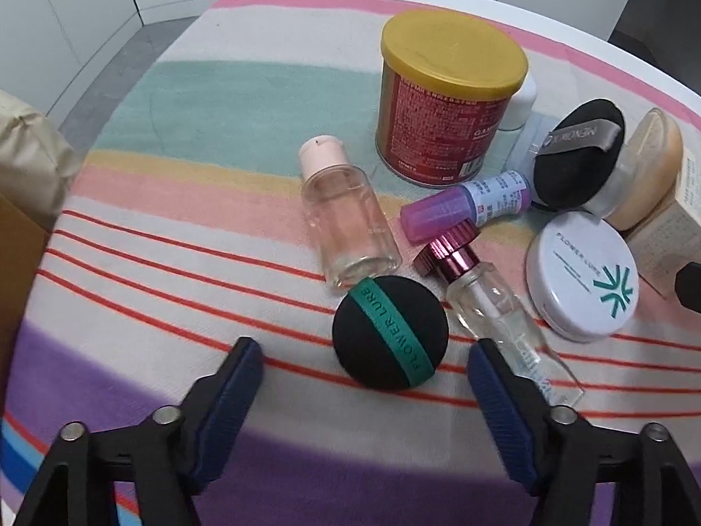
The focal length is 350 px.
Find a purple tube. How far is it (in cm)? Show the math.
Pixel: (468, 208)
Endpoints: (459, 183), (471, 222)
Size in pixels = sqrt((471 - 459)^2 + (222 - 183)^2) = 41 px
Actual size: about 1.6 cm
Distance from the camera = focal length * actual size / size in pixels = 350 * 1.6 / 41 = 13.7 cm
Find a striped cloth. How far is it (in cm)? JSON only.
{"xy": [229, 133], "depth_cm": 16.6}
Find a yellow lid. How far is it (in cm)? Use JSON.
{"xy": [450, 89], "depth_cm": 10.4}
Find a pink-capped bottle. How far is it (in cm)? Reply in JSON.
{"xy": [347, 215], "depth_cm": 12.6}
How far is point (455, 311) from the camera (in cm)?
12.9
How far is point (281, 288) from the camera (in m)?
0.133
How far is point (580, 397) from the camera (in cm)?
11.7
